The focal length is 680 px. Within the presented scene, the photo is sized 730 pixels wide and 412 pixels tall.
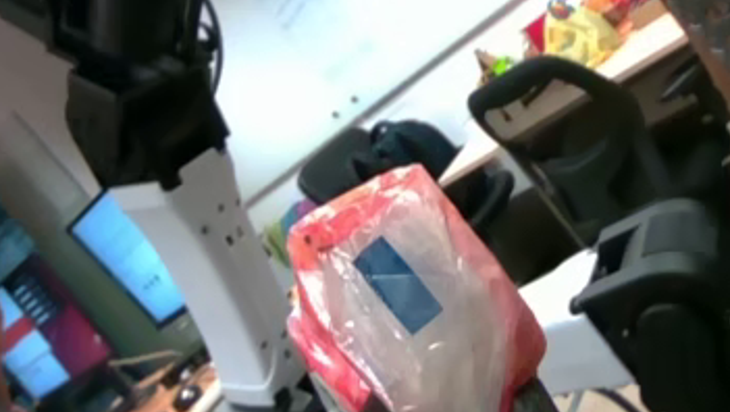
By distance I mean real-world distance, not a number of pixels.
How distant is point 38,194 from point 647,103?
9.794ft

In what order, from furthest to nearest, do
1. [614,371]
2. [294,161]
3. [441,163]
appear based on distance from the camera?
[294,161]
[441,163]
[614,371]

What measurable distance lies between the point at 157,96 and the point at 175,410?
3.749 ft

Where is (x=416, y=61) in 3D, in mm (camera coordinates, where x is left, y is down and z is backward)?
(-207, -569, -2625)

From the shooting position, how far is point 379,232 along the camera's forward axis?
10.0cm

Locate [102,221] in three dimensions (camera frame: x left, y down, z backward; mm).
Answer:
(600, 32, -1677)

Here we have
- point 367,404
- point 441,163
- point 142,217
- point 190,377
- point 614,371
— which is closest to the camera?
point 367,404

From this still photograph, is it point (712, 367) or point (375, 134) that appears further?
point (375, 134)

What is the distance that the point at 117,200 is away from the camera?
0.436 m

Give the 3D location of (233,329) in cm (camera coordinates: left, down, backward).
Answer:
(8.3, 8.0, -46.6)

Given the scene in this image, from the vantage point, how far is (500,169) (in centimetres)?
238.3

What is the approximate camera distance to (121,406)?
2.049 metres

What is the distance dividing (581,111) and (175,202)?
1.550m

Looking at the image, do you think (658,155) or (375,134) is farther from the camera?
(375,134)

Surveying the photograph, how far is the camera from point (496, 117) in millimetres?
1934

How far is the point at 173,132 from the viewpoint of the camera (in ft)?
1.386

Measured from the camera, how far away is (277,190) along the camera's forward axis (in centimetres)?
314.3

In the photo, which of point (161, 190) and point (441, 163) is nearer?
point (161, 190)

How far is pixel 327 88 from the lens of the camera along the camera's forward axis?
2.846m

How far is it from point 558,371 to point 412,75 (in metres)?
2.392

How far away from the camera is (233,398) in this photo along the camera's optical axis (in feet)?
1.609

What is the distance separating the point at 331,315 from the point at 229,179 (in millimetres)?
379

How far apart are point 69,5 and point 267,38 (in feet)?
8.255
